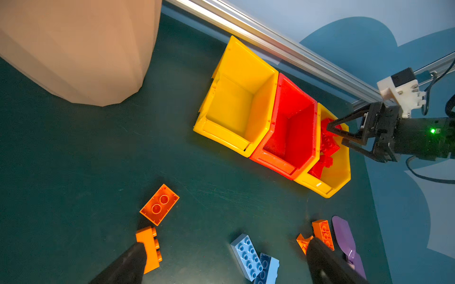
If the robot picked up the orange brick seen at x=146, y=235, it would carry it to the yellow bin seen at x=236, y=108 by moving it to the right in the frame.
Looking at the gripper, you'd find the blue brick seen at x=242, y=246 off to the right in this shot.
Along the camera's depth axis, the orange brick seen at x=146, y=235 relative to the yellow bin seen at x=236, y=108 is closer.
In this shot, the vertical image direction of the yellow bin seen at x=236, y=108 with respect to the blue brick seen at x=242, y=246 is up.
